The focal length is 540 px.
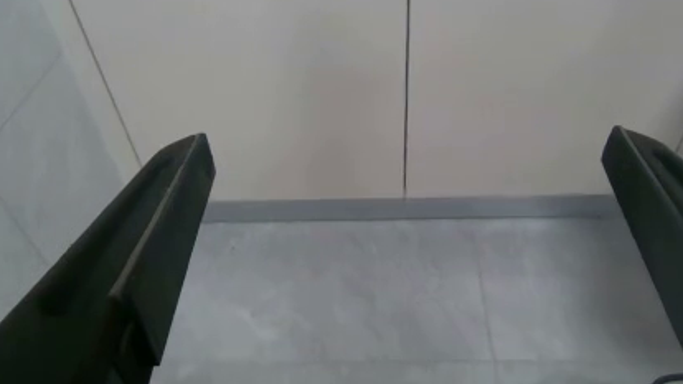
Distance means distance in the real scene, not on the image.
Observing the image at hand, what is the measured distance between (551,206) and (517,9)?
1.409 ft

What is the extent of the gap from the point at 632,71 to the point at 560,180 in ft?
0.668

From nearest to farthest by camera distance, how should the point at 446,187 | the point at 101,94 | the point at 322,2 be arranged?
the point at 322,2
the point at 101,94
the point at 446,187

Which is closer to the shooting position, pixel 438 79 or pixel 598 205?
pixel 438 79

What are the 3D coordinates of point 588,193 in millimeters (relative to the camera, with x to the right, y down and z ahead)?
(390, 2, 825)

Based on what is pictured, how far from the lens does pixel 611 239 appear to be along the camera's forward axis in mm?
897

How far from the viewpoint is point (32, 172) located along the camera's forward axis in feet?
2.100

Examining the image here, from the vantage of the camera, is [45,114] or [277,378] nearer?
[45,114]

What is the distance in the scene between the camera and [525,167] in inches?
31.12

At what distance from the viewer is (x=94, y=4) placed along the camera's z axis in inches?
24.28

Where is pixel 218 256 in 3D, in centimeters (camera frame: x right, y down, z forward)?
(-20.3, 10.5, 90.7)

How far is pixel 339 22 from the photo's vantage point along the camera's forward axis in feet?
2.045

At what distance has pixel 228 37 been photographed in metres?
0.642

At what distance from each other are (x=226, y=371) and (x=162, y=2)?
49.4 centimetres

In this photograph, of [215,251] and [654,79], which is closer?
[654,79]

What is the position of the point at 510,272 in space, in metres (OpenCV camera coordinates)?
(0.276, 0.131, 0.864)

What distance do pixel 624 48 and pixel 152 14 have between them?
0.572 m

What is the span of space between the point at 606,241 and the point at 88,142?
0.826 metres

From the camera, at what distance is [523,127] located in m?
0.735

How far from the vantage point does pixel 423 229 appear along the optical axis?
93.9 cm

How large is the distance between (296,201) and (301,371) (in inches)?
11.38

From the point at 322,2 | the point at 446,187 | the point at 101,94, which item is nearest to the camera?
the point at 322,2

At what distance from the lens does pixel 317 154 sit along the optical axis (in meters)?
0.779
